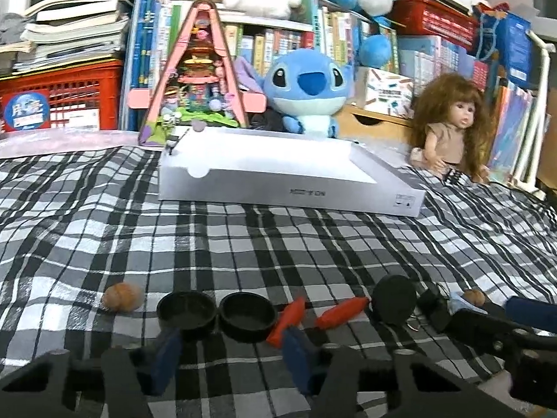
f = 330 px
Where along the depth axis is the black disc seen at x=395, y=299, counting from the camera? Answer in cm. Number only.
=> 19.3
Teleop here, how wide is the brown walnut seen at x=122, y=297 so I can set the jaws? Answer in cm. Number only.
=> 2.4
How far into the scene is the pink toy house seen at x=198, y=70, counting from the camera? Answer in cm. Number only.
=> 45.5
